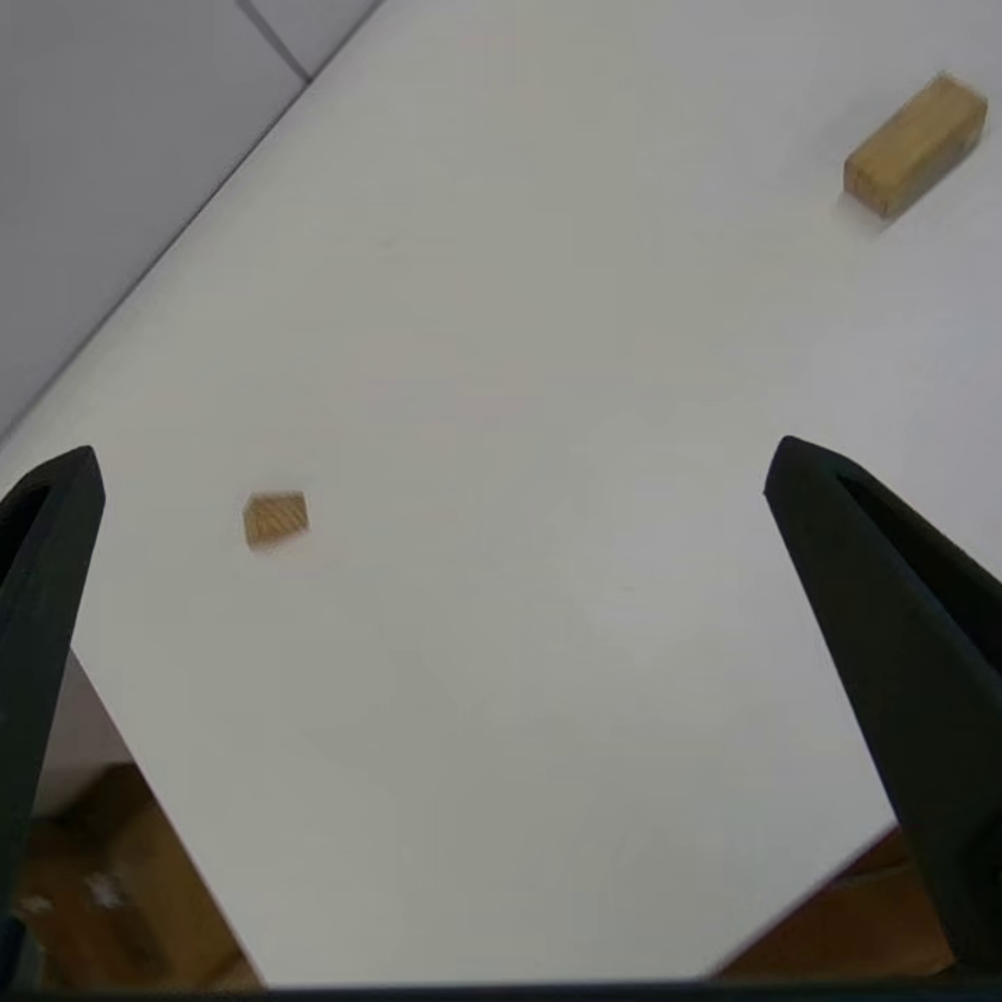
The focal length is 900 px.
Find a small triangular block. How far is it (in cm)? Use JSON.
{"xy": [277, 518], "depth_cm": 59.9}
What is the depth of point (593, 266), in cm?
54.4
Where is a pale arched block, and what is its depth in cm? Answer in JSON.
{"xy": [915, 144], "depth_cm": 44.4}
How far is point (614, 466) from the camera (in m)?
0.514
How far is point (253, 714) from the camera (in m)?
0.585
